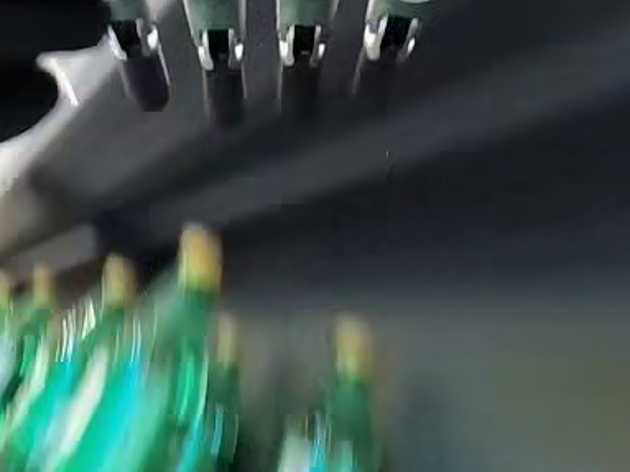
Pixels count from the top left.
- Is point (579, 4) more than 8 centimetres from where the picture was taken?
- Yes.
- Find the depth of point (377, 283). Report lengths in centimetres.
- 16.0 centimetres.
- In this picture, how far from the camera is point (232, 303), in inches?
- 7.9 inches.
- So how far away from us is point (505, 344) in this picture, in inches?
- 4.9 inches.
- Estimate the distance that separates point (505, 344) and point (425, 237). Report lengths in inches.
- 1.5 inches.
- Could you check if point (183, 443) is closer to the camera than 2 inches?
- No.
